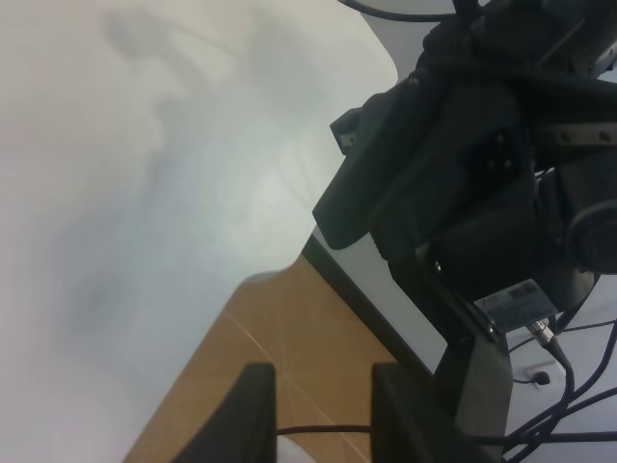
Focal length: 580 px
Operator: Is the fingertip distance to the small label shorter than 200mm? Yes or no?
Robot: No.
